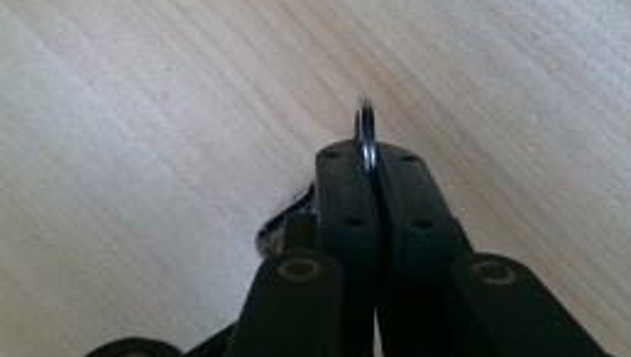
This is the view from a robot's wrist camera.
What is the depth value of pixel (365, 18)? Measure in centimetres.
14.6 centimetres
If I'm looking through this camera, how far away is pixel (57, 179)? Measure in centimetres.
16.0 centimetres
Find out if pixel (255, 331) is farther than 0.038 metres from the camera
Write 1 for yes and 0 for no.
1
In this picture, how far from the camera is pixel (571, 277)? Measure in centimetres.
14.4 centimetres
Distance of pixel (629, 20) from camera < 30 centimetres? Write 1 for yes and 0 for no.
1
